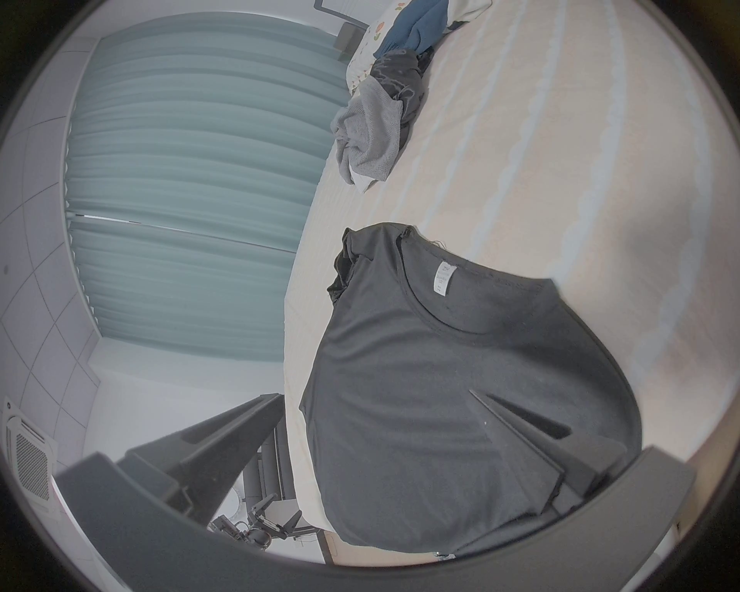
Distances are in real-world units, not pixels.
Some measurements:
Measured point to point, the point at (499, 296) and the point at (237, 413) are 17.6 cm apart.
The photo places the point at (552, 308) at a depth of 10.0 cm.
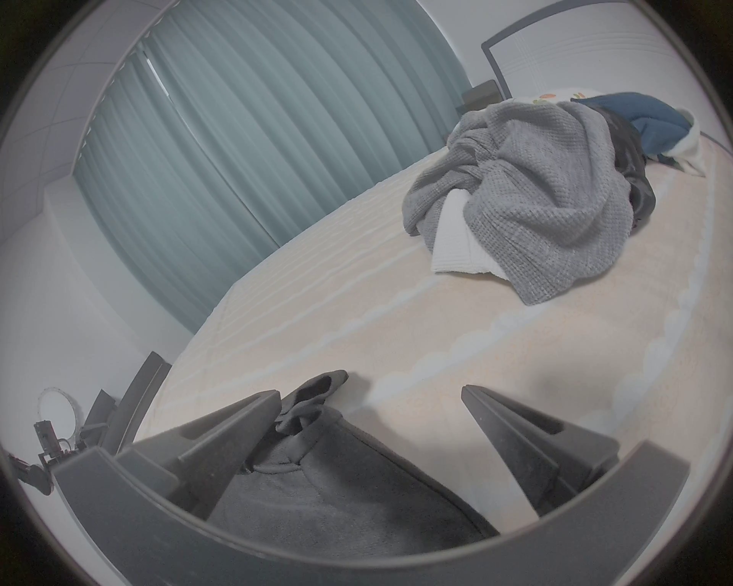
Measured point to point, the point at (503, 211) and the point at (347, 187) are 124.4 cm apart.
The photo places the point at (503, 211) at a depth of 9.5 cm.
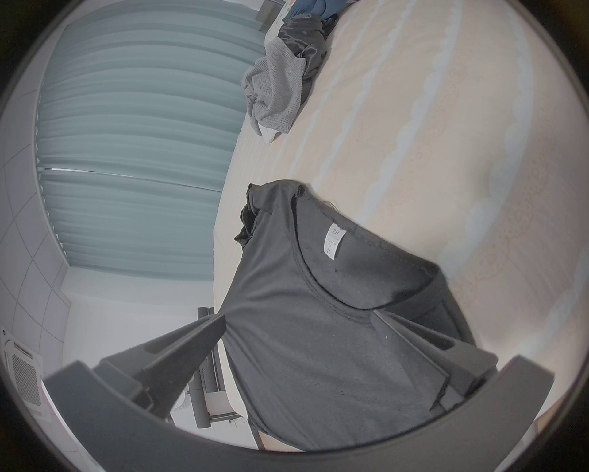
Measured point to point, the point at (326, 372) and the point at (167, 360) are 15.7 cm apart.
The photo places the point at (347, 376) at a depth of 11.3 cm.
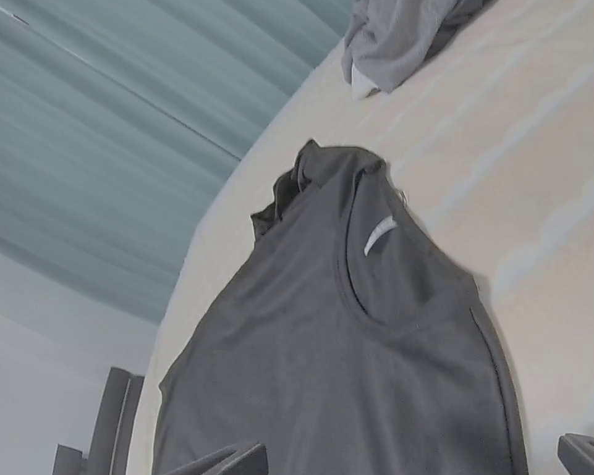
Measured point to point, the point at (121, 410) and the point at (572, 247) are 265.5 cm apart.
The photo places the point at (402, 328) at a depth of 16.5 cm.
